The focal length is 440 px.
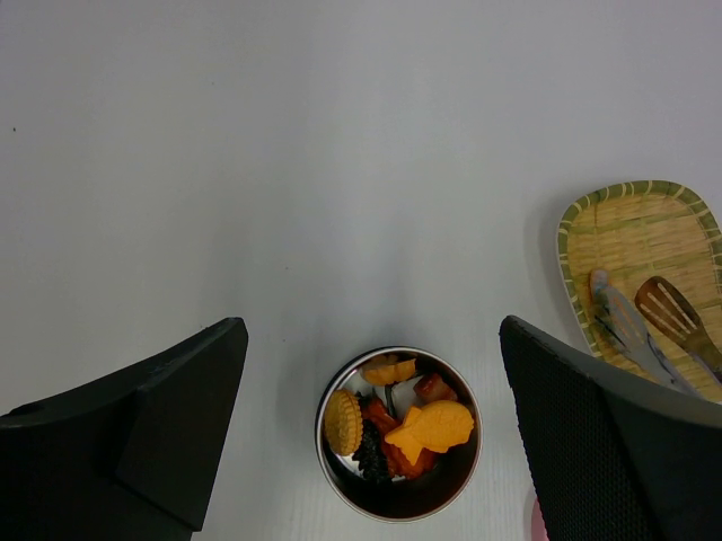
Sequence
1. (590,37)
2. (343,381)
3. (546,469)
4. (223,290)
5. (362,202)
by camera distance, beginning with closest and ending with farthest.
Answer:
(546,469) < (343,381) < (223,290) < (362,202) < (590,37)

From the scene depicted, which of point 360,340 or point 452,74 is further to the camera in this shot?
point 452,74

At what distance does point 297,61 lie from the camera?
41.3cm

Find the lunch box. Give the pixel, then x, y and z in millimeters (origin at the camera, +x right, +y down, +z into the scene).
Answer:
(339,473), at (-20, 149, 322)

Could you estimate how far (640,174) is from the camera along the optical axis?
1.446ft

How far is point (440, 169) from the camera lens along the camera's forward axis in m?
0.412

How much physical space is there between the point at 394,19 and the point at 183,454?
0.448 meters

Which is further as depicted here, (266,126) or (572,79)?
(572,79)

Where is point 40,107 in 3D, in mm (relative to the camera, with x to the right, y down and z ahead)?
(-280, -140, 373)

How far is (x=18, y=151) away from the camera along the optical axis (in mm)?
364

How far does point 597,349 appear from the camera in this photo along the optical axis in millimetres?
369

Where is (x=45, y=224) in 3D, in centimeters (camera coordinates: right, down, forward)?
(-26.3, -3.8, 35.7)

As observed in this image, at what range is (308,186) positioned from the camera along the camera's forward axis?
15.45 inches

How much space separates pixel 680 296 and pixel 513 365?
37.0 cm

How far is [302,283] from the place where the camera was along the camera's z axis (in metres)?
0.376

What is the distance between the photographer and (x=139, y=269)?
1.184 feet

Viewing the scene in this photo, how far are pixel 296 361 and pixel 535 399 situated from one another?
0.273 metres

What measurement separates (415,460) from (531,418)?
0.212 metres
